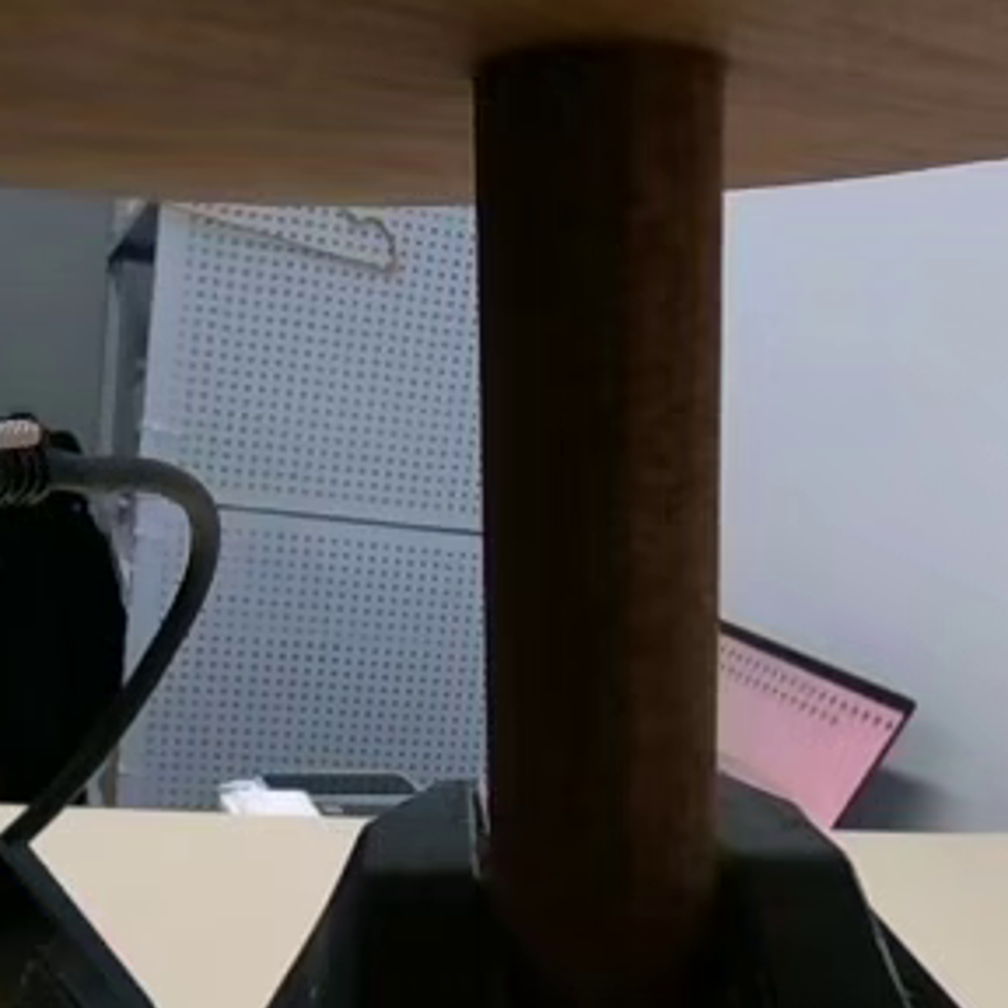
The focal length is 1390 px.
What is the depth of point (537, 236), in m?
0.07
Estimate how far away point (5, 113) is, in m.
0.09
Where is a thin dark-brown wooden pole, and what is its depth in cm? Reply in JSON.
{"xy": [600, 134], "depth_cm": 6.9}
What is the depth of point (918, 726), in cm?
91.9
